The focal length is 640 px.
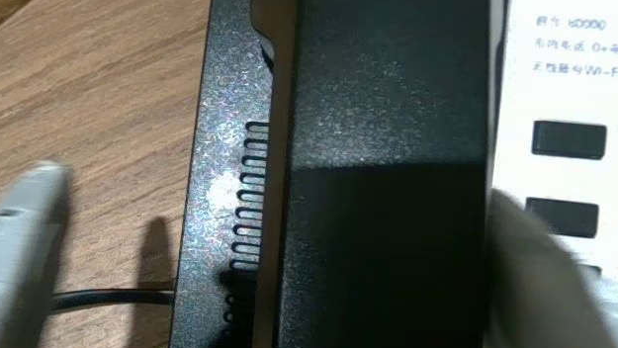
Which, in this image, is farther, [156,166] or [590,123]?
[156,166]

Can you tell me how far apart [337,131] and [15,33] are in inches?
5.64

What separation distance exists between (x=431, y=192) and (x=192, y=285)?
62mm

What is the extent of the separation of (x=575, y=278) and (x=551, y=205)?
6.0 centimetres

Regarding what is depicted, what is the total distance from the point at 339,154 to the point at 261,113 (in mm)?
44

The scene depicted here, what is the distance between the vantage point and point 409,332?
10.2cm

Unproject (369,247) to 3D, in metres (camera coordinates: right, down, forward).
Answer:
(0.009, 0.012, 0.106)

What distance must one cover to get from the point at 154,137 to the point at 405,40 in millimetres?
104

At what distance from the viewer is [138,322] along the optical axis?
18.3cm

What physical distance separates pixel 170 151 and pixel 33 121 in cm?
4.7

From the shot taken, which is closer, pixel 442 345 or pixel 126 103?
pixel 442 345

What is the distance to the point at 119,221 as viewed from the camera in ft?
0.62

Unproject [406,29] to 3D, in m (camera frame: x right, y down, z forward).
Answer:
(0.016, -0.025, 0.116)

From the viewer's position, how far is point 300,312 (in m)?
0.10

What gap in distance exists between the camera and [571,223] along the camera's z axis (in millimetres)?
148

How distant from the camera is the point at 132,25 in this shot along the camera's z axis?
0.20m

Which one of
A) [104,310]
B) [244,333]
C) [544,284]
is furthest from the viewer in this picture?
[104,310]

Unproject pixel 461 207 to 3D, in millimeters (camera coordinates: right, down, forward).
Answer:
(24, 6, 108)

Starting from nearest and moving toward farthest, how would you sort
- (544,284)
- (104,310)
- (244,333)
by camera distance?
(544,284) < (244,333) < (104,310)

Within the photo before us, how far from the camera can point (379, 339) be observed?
102 millimetres

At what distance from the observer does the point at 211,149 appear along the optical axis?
0.15 meters

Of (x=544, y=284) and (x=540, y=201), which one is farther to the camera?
(x=540, y=201)

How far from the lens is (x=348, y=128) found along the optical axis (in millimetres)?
112
